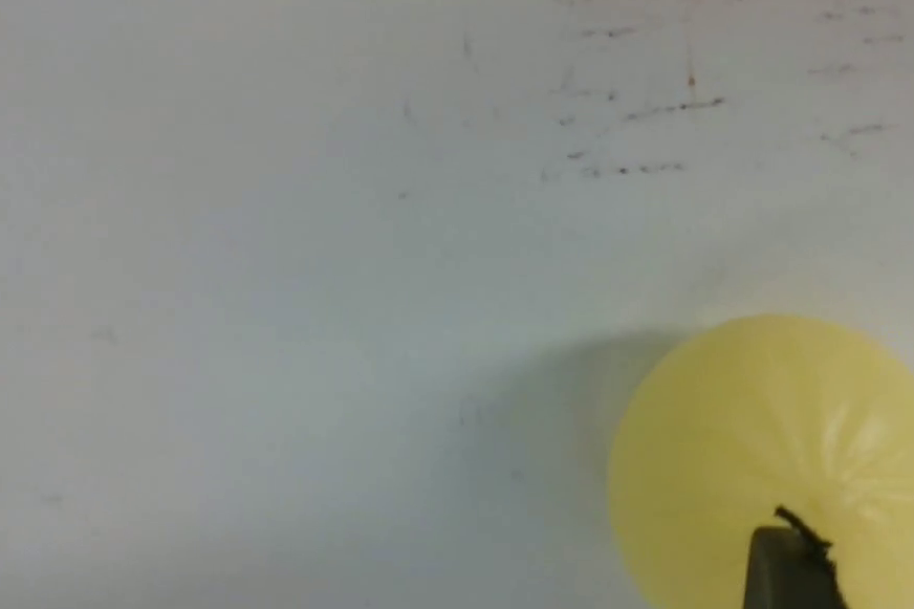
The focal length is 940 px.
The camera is 17.0 cm above the tabletop.
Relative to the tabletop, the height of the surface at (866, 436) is 3.3 cm.
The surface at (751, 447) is 3.4 cm above the tabletop.
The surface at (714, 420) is 3.0 cm above the tabletop.
